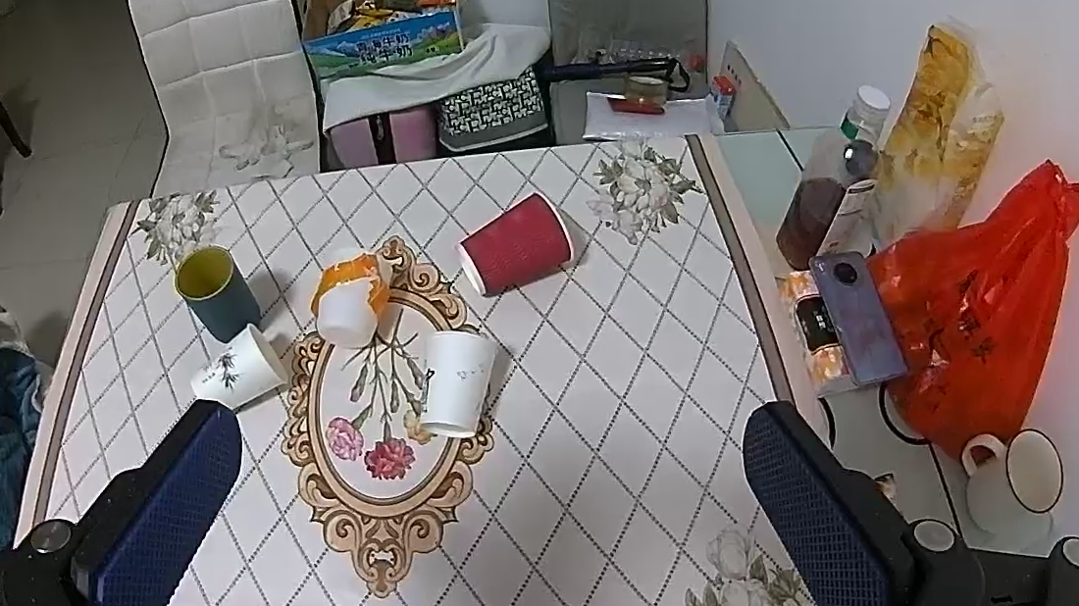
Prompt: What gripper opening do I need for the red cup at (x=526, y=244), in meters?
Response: ~0.078 meters

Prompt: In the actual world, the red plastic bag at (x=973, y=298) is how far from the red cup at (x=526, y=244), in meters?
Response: ~0.464 meters

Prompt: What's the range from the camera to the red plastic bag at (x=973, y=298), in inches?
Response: ~17.3 inches

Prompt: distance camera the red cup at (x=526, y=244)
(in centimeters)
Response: ~62.5 centimeters

